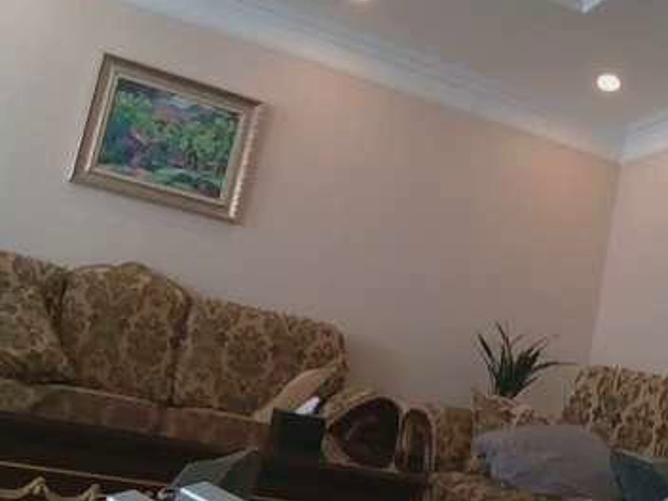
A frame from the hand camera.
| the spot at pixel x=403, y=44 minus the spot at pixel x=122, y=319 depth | 2.4 ft |
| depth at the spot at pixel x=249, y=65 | 12.7 ft |
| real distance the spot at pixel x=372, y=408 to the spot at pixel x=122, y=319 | 3.9 ft |
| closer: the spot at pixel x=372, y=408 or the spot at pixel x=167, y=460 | The spot at pixel x=167, y=460 |
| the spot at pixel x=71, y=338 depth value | 10.5 ft |
